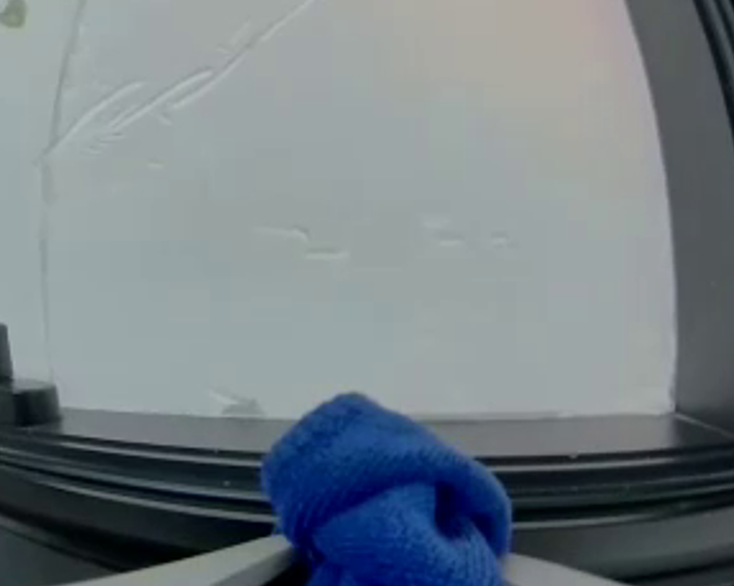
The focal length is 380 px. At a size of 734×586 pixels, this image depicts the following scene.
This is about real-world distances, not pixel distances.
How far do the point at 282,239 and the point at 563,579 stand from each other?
7.36 inches

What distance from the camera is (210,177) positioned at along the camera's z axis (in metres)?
0.213

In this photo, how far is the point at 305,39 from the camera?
0.210m

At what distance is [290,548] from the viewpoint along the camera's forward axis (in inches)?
3.23

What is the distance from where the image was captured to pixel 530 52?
0.189m

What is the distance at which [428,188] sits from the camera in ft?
0.631

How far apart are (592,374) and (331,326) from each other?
5.27 inches

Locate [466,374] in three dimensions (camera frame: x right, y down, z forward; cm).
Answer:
(4.9, 3.9, 18.2)

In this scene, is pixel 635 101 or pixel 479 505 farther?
pixel 635 101

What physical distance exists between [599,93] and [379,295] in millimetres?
161

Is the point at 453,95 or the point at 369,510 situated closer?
the point at 369,510

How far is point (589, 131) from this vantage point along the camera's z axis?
18.1 cm

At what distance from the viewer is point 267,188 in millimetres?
206

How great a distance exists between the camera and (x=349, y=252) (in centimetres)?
19.6

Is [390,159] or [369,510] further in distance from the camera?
[390,159]

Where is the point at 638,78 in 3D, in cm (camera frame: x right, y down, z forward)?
(14.6, -12.4, 17.8)

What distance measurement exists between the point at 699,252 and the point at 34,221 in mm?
410
